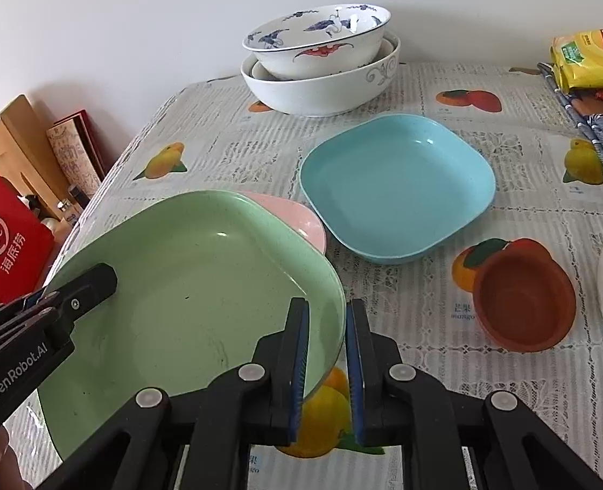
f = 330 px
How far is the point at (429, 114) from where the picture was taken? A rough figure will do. 13in
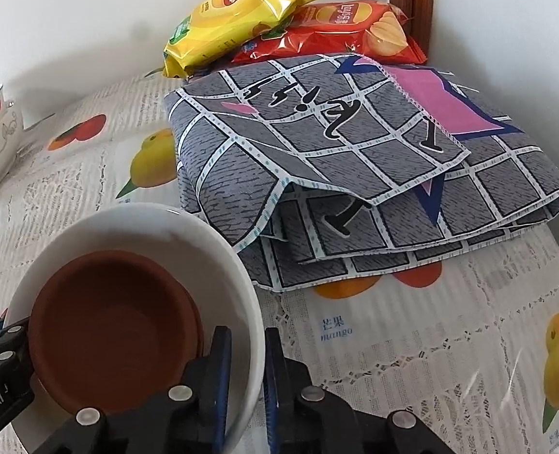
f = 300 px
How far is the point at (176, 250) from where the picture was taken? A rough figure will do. 5in
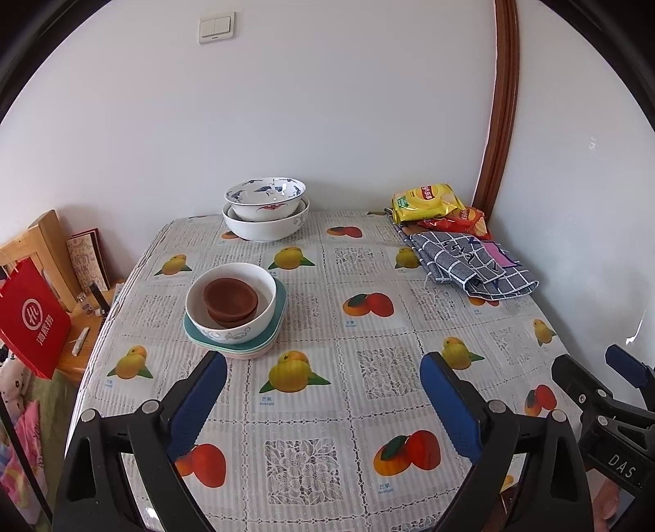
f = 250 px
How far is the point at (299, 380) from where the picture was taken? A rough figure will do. 12in
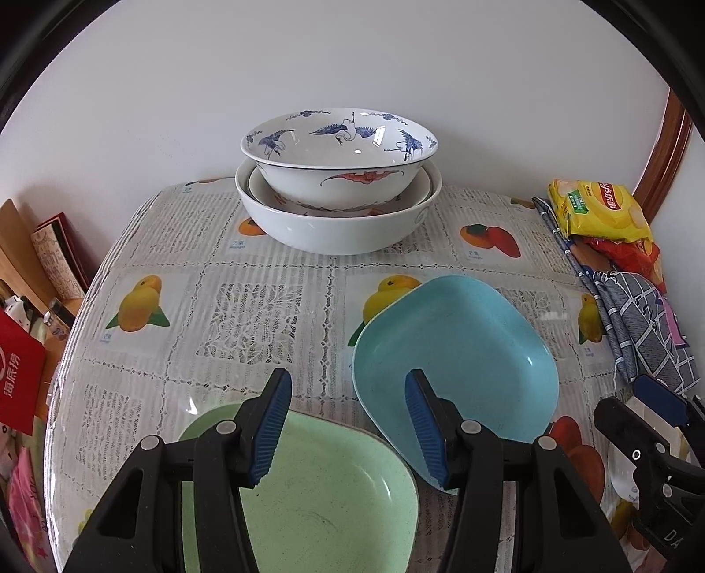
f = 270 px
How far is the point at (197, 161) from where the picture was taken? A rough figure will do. 12in
